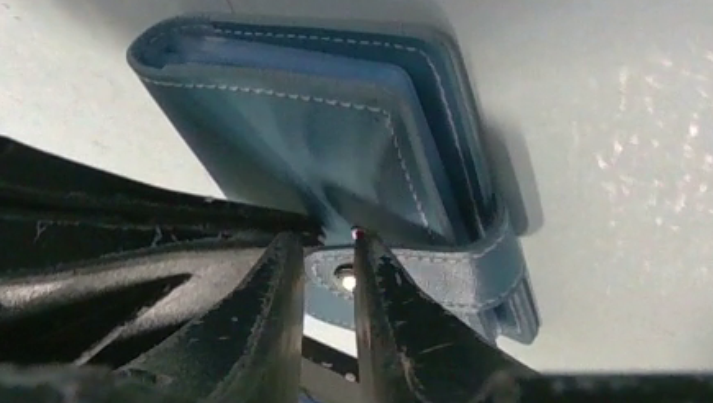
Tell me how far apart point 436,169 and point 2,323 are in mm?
97

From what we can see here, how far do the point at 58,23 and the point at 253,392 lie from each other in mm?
163

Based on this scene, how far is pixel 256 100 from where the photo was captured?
14.2 centimetres

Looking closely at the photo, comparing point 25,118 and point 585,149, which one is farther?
point 25,118

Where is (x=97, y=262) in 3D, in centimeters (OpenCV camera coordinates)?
(-5.2, 1.2, 13.9)

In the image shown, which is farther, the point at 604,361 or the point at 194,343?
the point at 604,361

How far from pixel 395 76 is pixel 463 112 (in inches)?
0.61

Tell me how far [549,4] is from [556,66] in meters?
0.013

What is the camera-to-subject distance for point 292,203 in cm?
17.1

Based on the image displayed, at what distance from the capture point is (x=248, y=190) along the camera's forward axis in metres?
0.177

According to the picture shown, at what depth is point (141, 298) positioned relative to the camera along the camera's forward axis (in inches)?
6.21

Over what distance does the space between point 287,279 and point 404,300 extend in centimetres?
2.2

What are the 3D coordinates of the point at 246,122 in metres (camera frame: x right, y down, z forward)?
(-0.024, -0.017, 0.151)

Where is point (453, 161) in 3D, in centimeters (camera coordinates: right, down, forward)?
(1.9, -0.8, 13.8)

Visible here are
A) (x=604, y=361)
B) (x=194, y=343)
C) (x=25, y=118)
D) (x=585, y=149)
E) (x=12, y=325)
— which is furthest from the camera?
(x=25, y=118)

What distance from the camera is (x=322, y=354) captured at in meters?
0.307

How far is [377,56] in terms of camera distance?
129 mm

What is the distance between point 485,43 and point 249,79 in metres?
0.048

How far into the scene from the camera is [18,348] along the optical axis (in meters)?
0.155

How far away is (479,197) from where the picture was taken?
145 mm

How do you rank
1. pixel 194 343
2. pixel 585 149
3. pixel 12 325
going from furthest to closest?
1. pixel 12 325
2. pixel 585 149
3. pixel 194 343

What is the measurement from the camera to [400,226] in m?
0.154
